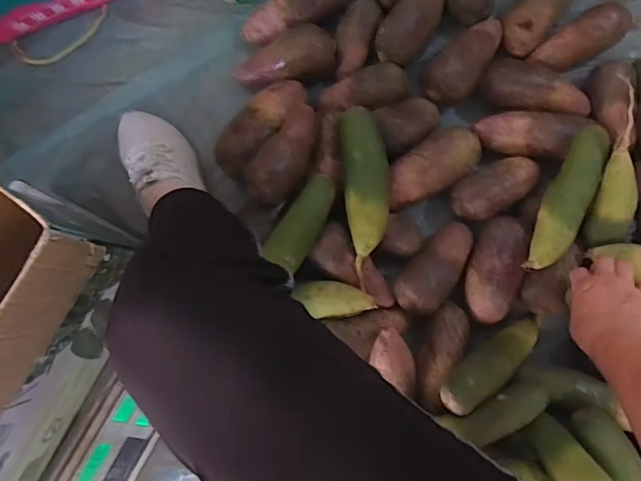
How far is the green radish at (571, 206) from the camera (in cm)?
61.3
